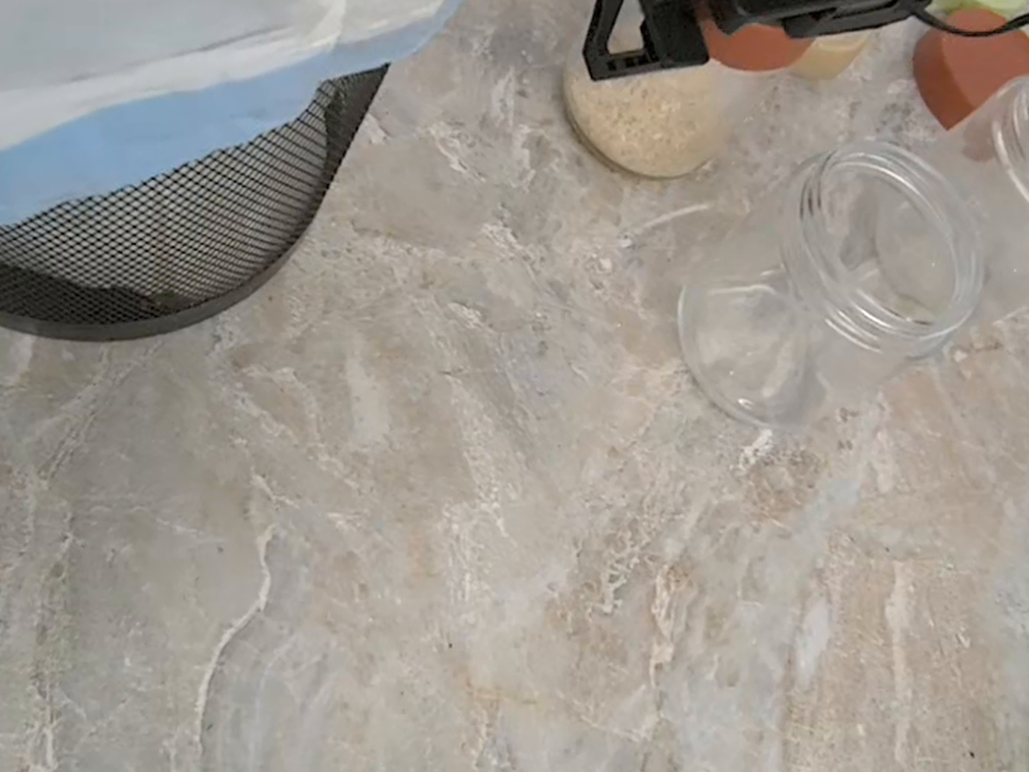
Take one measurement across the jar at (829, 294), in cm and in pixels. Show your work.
True size ≈ 12.7 cm
Edge pixels: (711, 398), (952, 187)
Size in pixels = sqrt((952 - 711)^2 + (398 - 187)^2) = 320 px
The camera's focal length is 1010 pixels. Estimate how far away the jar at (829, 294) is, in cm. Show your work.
Distance = focal length * true size / size in pixels = 1010 * 12.7 / 320 = 40.1 cm
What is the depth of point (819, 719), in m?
0.406
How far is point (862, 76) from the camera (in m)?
0.556
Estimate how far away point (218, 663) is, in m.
0.345
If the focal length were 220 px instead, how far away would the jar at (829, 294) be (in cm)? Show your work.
Distance = focal length * true size / size in pixels = 220 * 12.7 / 320 = 8.7 cm
